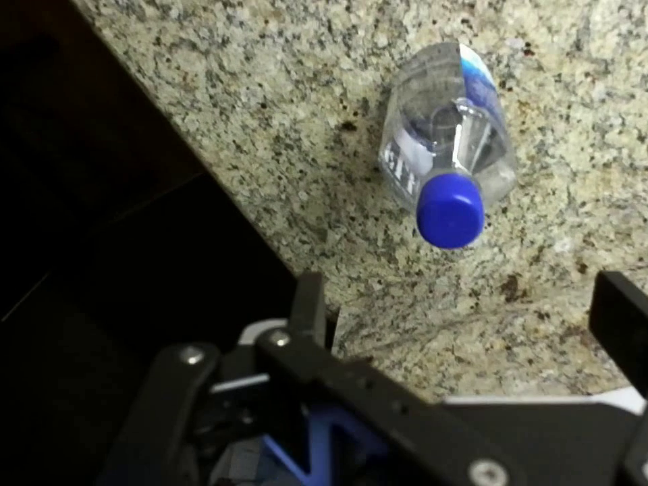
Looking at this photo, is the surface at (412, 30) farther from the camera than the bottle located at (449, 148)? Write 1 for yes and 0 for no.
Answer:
1
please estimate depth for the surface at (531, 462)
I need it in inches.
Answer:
3.1 in.
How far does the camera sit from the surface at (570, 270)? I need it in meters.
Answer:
0.354 m.
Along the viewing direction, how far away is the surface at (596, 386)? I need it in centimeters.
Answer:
34.2 cm.
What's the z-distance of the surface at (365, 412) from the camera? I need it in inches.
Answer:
3.3 in.
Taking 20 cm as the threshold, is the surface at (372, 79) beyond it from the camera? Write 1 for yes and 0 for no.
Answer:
1
